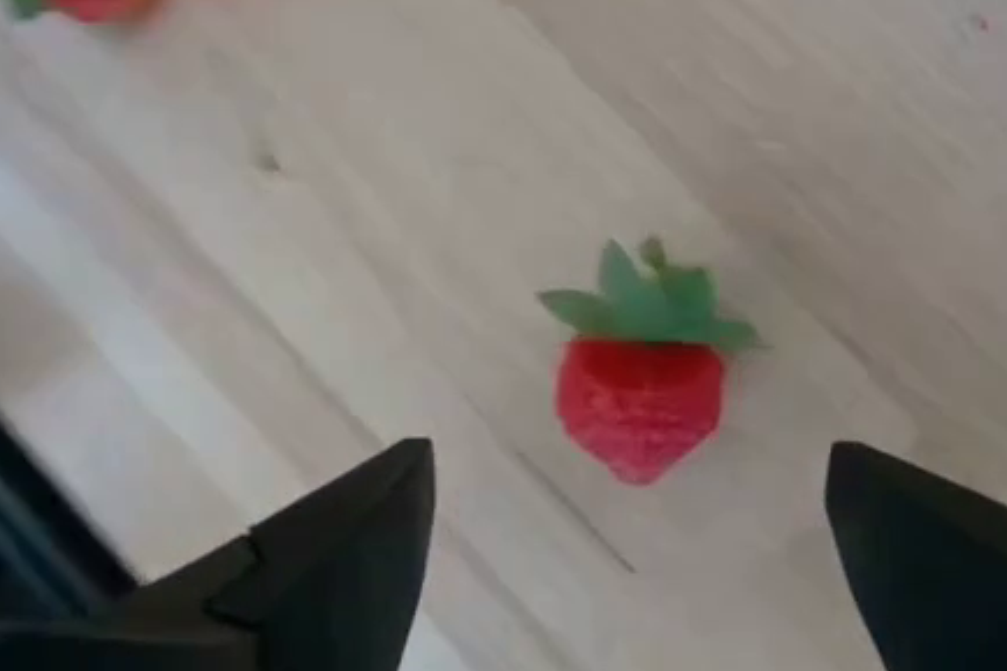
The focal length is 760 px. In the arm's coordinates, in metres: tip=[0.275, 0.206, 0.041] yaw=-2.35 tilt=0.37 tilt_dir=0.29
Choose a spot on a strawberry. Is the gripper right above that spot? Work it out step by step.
Strawberry: pixel (639, 379)
Going straight down, the gripper lands at: (680, 419)
Offset right in the image ≈ -0.008 m
Offset up in the image ≈ 0.006 m
Image right, in the arm's axes = (cos(yaw), sin(yaw)) = (cos(-2.35), sin(-2.35)) = (-0.703, -0.711)
Image up, in the arm's axes = (-sin(yaw), cos(yaw)) = (0.711, -0.703)
Move = offset right · image right + offset up · image up = -0.008 · (-0.703, -0.711) + 0.006 · (0.711, -0.703) = (0.010, 0.001) m
New position = tip + move = (0.275, 0.206) + (0.010, 0.001) = (0.285, 0.207) m
Distance to move = √(0.010² + 0.001²) = 0.010 m
Lined up (within 0.02 m)? 0.010 < 0.02, so yes
